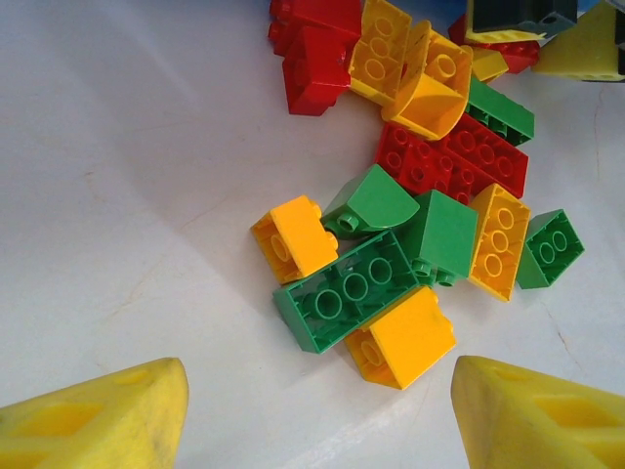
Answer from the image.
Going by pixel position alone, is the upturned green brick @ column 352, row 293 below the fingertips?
No.

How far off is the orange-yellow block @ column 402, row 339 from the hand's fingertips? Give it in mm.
88 mm in a straight line.

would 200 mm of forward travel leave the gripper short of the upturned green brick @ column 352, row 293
no

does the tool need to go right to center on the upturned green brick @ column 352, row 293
yes

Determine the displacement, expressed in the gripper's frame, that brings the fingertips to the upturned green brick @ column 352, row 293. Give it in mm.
The gripper should go 16 mm to the right, 32 mm down and 82 mm forward.

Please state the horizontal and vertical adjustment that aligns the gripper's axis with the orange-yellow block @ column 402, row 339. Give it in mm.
Aligning the claw with the orange-yellow block @ column 402, row 339 in the end effector's frame takes 38 mm to the right and 45 mm down.

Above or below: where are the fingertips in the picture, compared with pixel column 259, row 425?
In the picture, the fingertips are above pixel column 259, row 425.

